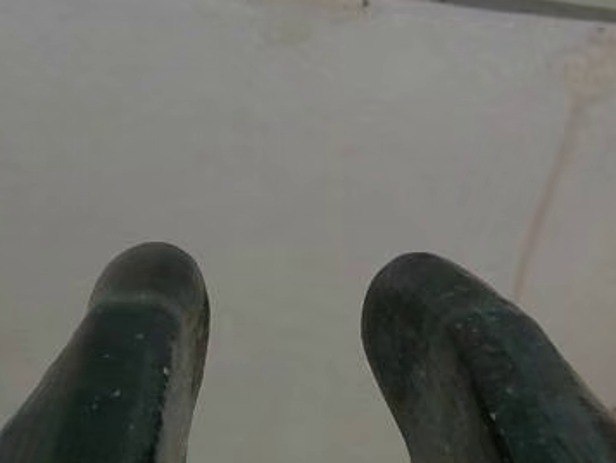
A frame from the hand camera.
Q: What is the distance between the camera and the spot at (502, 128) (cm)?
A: ~54.1 centimetres.
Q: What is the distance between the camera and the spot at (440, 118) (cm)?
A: ~53.0 centimetres.
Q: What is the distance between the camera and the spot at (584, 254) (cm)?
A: ~61.0 centimetres.
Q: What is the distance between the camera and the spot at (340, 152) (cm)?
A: ~53.6 centimetres.
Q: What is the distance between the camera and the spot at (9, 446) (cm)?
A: ~5.9 centimetres.
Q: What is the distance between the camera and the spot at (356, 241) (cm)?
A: ~57.7 centimetres.
